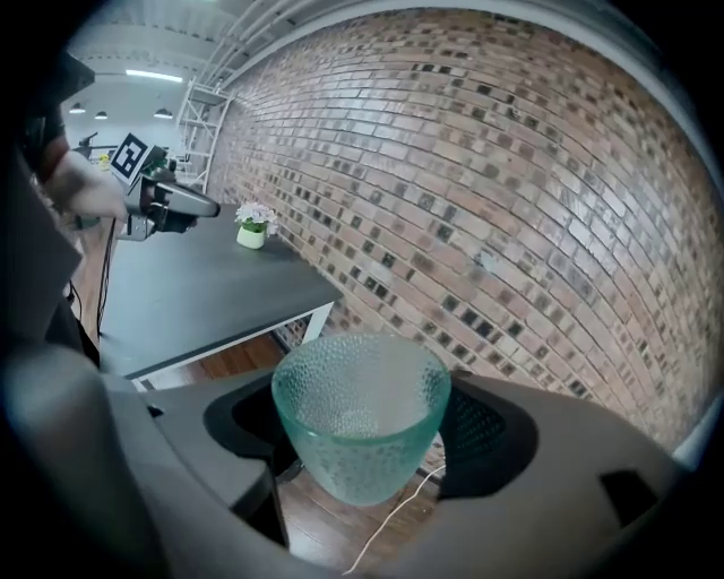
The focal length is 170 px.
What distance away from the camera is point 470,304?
0.490 metres

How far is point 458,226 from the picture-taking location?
466 mm

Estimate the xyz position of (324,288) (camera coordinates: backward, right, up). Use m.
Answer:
(-0.707, -0.161, -0.017)

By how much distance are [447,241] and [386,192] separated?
0.890 ft

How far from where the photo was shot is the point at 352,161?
0.598 meters

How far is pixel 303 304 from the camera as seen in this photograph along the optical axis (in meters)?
0.572

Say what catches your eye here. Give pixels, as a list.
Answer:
- cup (360, 424)

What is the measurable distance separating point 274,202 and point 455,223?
3.157 feet

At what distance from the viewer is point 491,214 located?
16.08 inches

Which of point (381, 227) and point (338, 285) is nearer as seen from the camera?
point (381, 227)

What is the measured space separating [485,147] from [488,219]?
23.2cm

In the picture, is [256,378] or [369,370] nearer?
[256,378]

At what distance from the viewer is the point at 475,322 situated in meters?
0.487

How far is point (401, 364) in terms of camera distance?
0.085 metres

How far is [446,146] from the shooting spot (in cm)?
42.4

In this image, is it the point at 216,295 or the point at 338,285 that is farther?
the point at 338,285

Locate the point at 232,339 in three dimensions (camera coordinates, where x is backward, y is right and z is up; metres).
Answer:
(-0.369, -0.337, -0.143)

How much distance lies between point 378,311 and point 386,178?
50.1 centimetres
